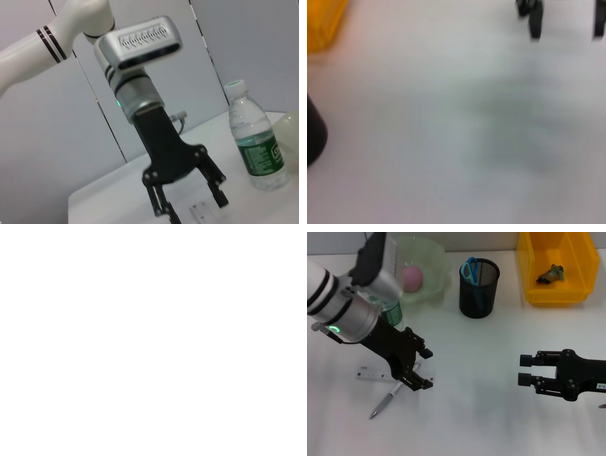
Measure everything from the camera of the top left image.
Tell me the width of the bottle near 254,139 in the real world. Use millimeters. -> about 59mm
Find the distance between the bottle near 254,139 and the camera. Use millimeters. -> about 432mm
